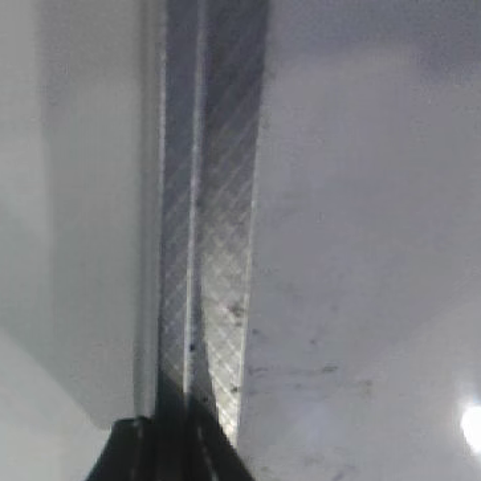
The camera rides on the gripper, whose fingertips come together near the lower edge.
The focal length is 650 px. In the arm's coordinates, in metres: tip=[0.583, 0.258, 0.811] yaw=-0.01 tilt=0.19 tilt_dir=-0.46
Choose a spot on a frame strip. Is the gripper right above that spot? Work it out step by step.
Frame strip: pixel (211, 199)
Going straight down, the gripper lands at: (160, 442)
Offset right in the image: about 0.009 m
Offset up in the image: about 0.048 m
Image right, in the arm's axes = (cos(yaw), sin(yaw)) = (cos(-0.01), sin(-0.01)) = (1.000, -0.010)
Image up, in the arm's axes = (-sin(yaw), cos(yaw)) = (0.010, 1.000)
Move = offset right * image right + offset up * image up = 0.009 * (1.000, -0.010) + 0.048 * (0.010, 1.000) = (0.009, 0.048) m
Goal = tip + move = (0.583, 0.258) + (0.009, 0.048) = (0.592, 0.306) m
Distance to move = sqrt(0.009^2 + 0.048^2) = 0.049 m
Lined up (within 0.02 m)? 0.049 >= 0.02, so no
